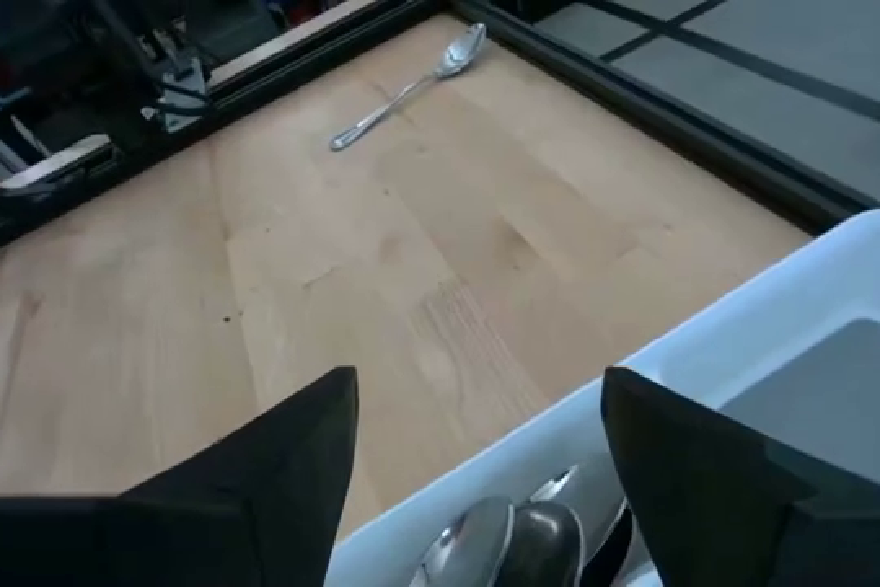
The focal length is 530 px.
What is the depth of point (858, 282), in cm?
21.8
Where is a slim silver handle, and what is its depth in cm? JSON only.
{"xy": [341, 141], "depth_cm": 47.8}
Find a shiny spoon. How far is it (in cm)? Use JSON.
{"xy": [545, 555], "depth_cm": 16.7}
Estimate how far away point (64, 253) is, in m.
0.510
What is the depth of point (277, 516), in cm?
6.6
